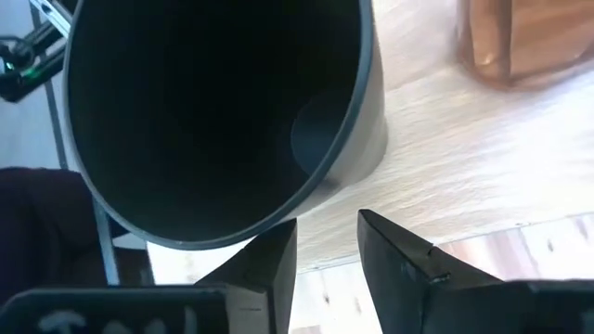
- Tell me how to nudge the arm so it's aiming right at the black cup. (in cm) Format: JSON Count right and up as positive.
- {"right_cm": -4.3, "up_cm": 4.2}
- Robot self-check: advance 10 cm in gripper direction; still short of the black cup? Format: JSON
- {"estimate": false}
